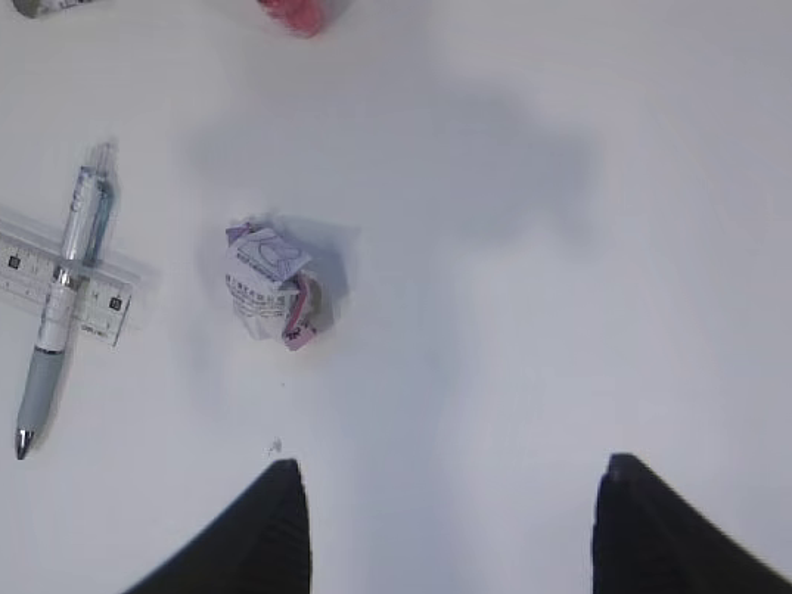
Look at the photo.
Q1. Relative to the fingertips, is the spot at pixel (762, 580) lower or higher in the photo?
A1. Lower.

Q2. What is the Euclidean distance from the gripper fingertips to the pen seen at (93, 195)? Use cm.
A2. 26.6 centimeters.

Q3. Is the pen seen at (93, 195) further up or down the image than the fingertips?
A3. Up.

